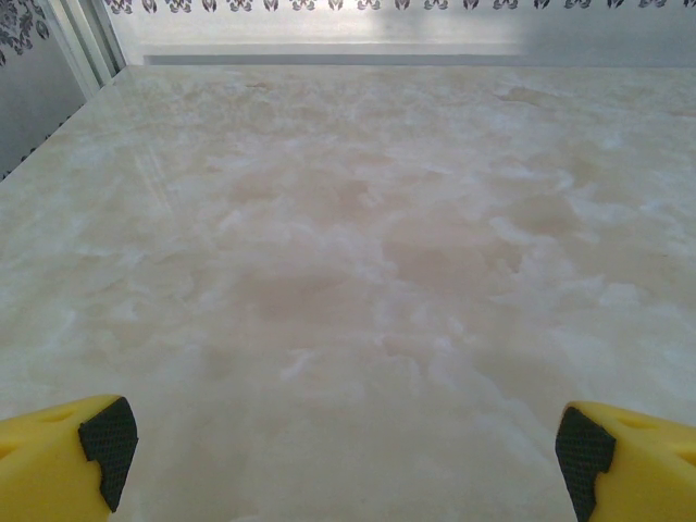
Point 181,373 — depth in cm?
About 18.2 cm.
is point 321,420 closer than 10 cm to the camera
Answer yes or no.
no
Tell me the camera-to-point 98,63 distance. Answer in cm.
Maybe 42.6 cm.
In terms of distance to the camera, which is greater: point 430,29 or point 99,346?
Point 430,29, by depth.
